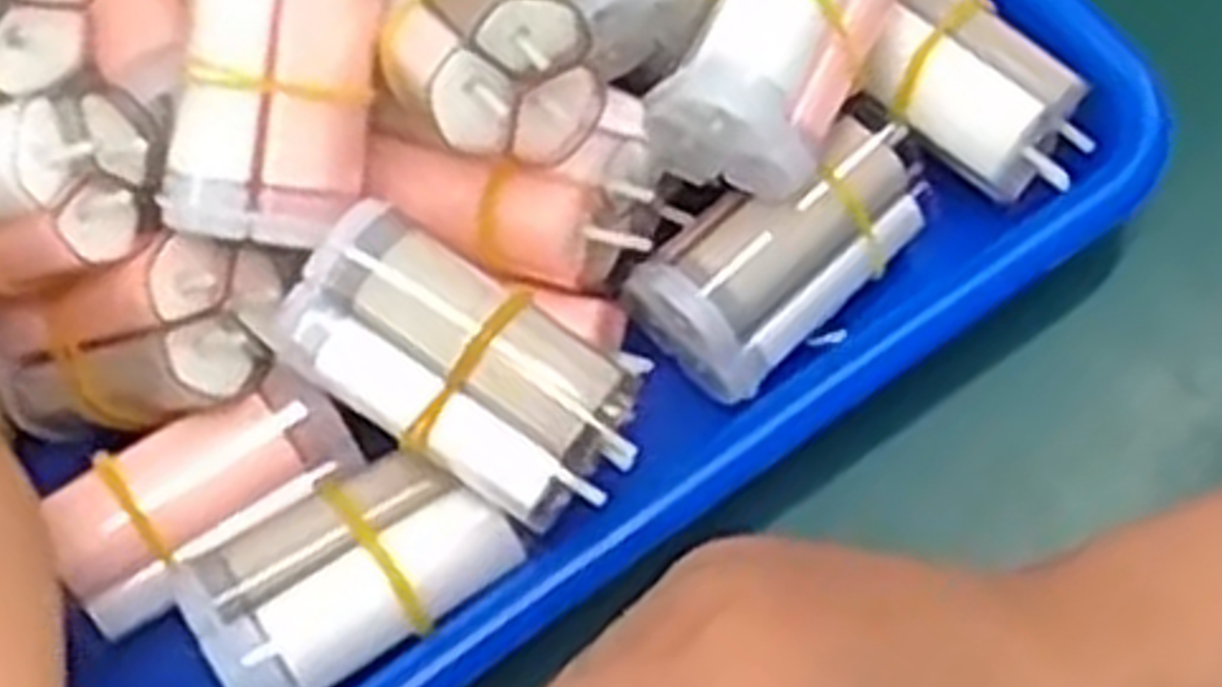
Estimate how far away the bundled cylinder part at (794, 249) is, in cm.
39.0
